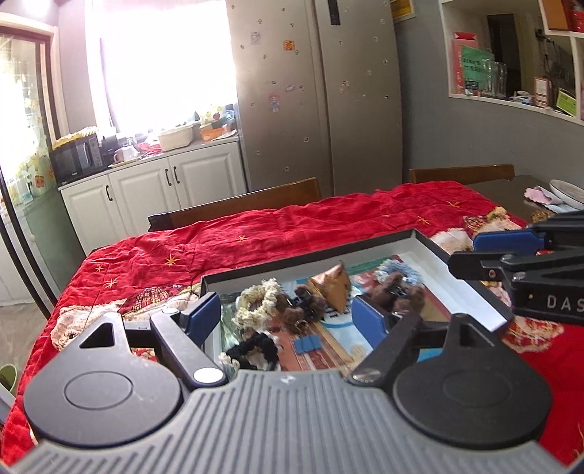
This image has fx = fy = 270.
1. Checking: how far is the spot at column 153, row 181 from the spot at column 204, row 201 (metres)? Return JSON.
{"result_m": 0.373}
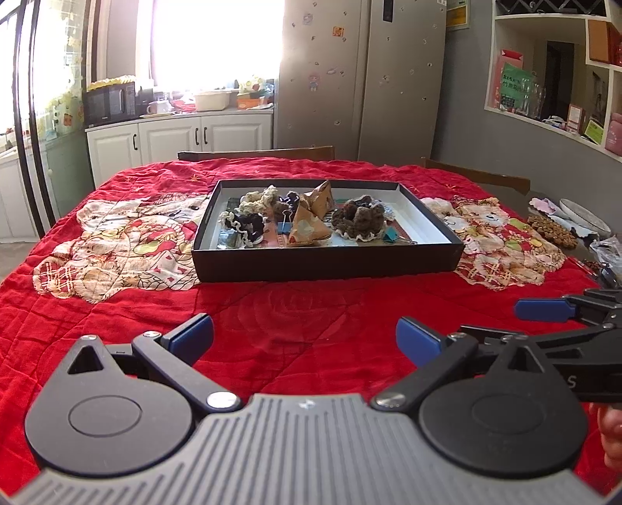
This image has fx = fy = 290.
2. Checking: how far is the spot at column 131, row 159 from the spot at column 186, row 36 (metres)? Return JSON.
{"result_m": 1.071}
